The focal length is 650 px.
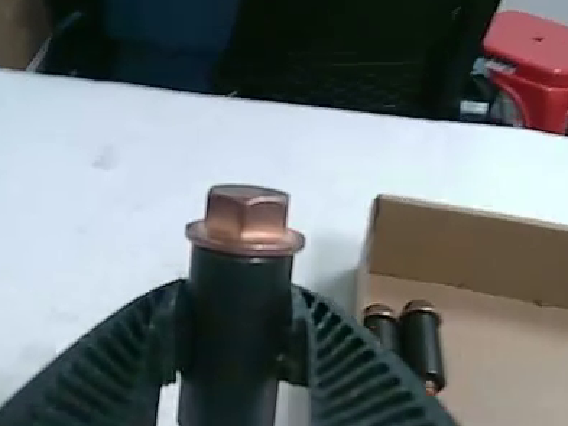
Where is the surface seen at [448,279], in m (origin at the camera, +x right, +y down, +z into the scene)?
(0.083, 0.034, 0.336)

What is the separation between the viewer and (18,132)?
446 mm

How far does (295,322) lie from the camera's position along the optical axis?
0.397ft

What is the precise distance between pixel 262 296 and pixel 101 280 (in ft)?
0.783

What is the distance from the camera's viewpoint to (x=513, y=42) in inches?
46.60

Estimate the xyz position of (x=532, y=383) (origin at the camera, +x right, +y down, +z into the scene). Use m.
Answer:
(0.114, 0.079, 0.309)

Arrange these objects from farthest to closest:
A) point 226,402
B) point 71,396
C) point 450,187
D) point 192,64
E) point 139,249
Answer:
point 192,64 > point 450,187 > point 139,249 > point 226,402 > point 71,396

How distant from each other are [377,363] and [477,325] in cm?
24.4

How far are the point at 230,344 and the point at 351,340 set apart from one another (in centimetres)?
2.2

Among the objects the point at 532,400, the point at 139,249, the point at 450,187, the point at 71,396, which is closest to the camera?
the point at 71,396

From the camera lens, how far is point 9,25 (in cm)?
118.7

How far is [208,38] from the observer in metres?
0.488

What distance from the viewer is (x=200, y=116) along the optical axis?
1.592 ft

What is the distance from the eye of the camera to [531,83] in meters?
1.098

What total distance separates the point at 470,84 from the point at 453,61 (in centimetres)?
5.4

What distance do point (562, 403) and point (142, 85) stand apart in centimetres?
37.2

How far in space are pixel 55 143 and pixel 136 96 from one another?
88 millimetres

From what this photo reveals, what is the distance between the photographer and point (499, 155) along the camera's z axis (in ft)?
1.572

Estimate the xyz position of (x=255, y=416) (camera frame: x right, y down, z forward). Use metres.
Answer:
(-0.006, 0.039, 0.125)

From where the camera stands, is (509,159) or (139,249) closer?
(139,249)

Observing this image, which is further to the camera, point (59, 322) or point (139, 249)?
point (139, 249)

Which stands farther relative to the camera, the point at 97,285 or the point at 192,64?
the point at 192,64

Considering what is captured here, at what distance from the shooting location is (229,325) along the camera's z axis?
0.119 meters
